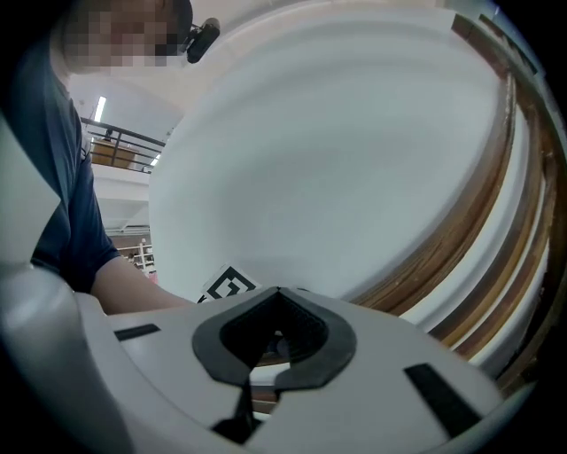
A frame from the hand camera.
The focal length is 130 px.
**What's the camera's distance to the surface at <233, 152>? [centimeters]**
Roughly 37.6 cm.

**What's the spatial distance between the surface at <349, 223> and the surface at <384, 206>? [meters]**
Somewhere around 0.085 m.

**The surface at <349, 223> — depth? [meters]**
Its depth is about 0.270 m.

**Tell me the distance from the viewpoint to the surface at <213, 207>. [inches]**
I'd say 16.0 in.

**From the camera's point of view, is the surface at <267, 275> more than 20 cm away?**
Yes

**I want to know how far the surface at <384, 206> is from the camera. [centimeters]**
The camera is 24.2 cm from the surface at <384, 206>.

